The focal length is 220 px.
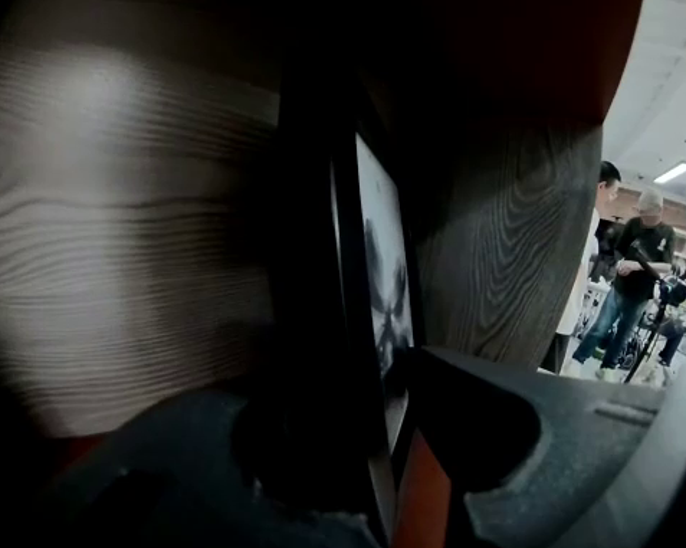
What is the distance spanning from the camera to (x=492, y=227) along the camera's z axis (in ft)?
0.419

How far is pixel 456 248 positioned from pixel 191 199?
0.167 metres

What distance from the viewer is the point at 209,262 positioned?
3.70 inches

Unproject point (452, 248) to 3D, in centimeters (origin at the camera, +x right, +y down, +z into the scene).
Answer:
(8.5, -1.9, 15.5)

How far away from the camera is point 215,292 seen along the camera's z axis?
0.100m

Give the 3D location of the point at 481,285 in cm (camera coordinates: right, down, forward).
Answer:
(10.2, 1.1, 14.2)

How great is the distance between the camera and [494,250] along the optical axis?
0.130 metres

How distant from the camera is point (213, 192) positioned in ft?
0.277

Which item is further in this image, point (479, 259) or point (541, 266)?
point (479, 259)

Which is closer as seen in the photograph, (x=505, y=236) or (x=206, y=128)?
(x=206, y=128)

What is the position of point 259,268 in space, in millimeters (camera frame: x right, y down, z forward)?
(-42, -2, 111)

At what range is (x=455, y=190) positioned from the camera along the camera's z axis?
5.68 inches

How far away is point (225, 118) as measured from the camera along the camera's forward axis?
2.95 inches

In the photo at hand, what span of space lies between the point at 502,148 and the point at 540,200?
0.046m

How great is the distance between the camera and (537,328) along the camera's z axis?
0.112 meters

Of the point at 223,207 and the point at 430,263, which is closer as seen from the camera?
the point at 223,207

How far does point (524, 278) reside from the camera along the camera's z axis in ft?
0.380

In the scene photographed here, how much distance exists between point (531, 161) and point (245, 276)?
18.6 centimetres

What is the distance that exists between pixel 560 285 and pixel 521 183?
2.93 inches

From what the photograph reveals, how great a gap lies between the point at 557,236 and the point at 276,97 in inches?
7.05

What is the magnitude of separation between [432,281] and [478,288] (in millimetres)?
40
